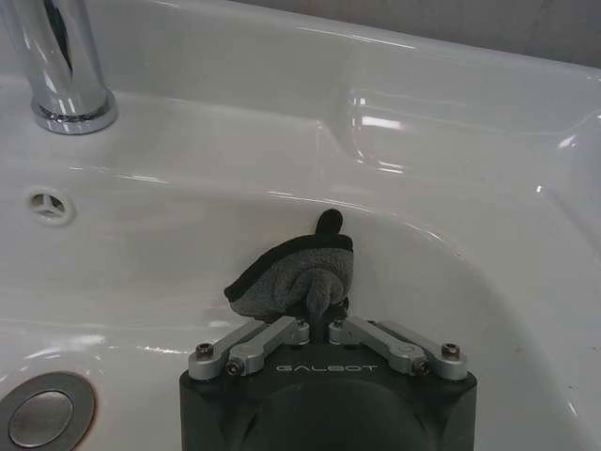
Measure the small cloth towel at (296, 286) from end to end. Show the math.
Physical span ≈ 6.8 cm
Edge pixels: (253, 317), (352, 249)
Apparent span = √((352 - 253)² + (317 - 249)²) = 120 px
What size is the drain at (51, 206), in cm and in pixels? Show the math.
Physical span ≈ 2.8 cm
Edge pixels: (27, 206), (72, 206)
Apparent span = 72 - 27 = 45 px
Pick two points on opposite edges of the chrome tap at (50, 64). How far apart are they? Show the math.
Physical span ≈ 4.4 cm
Edge pixels: (26, 72), (95, 51)
Apparent span = √((95 - 26)² + (72 - 51)²) = 72 px
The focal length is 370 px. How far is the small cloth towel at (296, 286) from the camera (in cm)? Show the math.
Distance = focal length × physical span / apparent span = 370 × 6.8 / 120 = 21.0 cm
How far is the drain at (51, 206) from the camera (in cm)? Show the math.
Distance = focal length × physical span / apparent span = 370 × 2.8 / 45 = 23.0 cm
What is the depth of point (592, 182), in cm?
27.2
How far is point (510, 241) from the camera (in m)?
0.238
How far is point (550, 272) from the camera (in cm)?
22.2
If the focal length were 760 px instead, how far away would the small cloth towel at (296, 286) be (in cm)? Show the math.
Distance = focal length × physical span / apparent span = 760 × 6.8 / 120 = 43.1 cm
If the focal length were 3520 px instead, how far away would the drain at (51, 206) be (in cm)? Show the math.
Distance = focal length × physical span / apparent span = 3520 × 2.8 / 45 = 219.0 cm
